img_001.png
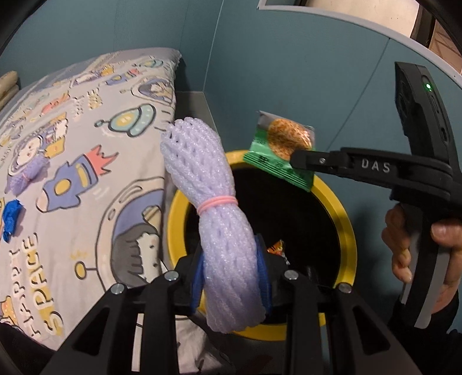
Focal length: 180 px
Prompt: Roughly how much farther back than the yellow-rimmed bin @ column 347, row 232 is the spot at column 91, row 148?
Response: 75 mm.

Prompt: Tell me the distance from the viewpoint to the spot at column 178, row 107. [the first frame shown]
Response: 1355 mm.

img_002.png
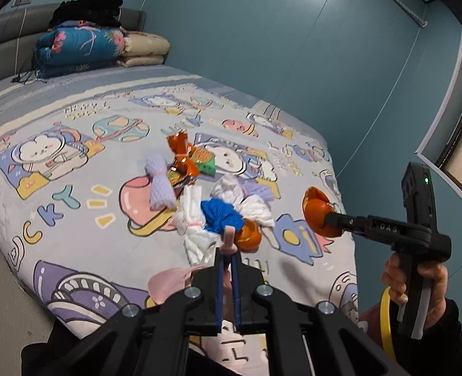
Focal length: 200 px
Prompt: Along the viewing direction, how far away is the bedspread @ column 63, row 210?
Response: 241 mm.

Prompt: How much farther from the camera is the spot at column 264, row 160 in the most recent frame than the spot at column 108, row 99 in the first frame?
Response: 206 mm.

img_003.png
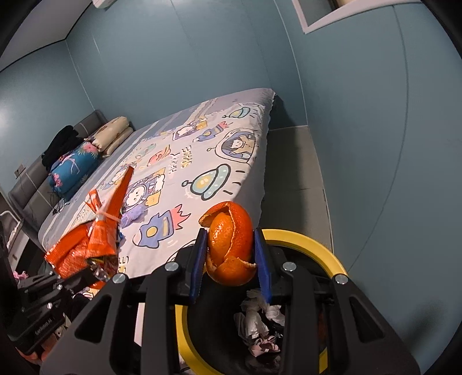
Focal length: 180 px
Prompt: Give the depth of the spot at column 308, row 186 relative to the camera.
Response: 1030 mm.

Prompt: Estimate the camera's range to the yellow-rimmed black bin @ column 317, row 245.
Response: 237 mm.

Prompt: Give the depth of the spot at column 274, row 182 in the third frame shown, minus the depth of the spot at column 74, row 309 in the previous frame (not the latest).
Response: 1016 mm.

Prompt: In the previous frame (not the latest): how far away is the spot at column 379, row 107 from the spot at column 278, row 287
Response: 1816 mm.

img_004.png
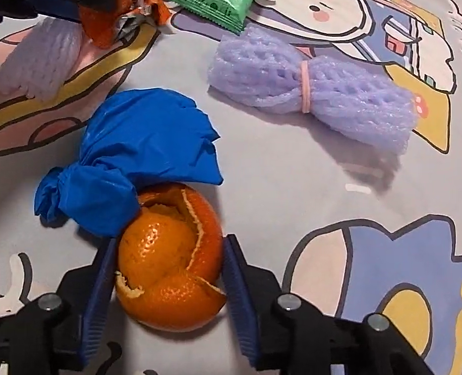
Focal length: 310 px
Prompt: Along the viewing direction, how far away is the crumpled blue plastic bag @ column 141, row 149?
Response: 123 mm.

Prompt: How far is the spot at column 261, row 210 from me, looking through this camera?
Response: 153 mm.

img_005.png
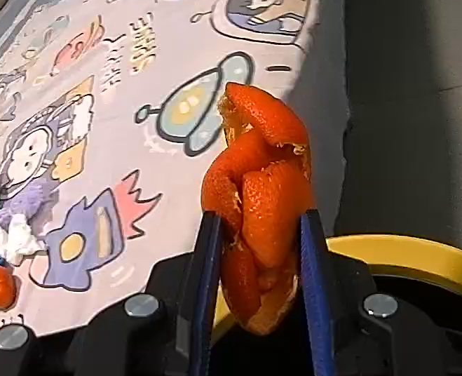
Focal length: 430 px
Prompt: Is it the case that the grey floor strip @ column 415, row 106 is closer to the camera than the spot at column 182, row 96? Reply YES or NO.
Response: NO.

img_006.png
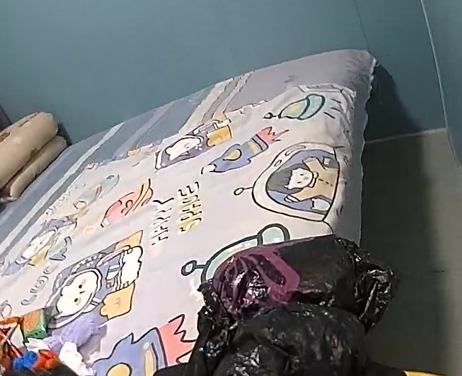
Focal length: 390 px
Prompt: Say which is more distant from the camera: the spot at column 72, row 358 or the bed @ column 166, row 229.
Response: The bed @ column 166, row 229.

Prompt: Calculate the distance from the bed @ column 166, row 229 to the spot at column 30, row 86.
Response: 1996 mm.

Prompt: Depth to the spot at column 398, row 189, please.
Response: 1353 mm.

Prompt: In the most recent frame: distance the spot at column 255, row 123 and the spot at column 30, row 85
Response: 1846 mm.

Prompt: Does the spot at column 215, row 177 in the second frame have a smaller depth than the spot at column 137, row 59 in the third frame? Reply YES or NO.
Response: YES.

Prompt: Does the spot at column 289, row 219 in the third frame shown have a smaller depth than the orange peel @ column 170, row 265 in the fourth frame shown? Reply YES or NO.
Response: NO.

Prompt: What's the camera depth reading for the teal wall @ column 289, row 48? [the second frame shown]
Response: 1352 mm.

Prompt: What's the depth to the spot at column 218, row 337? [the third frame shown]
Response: 270 mm.

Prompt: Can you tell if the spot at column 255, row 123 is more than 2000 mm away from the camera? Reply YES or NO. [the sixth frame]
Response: NO.

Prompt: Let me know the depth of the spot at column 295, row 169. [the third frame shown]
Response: 1187 mm.

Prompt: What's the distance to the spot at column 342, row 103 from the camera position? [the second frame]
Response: 1423 mm.

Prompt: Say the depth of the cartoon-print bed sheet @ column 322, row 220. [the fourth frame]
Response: 155 mm.

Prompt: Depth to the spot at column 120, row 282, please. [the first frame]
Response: 181 mm.

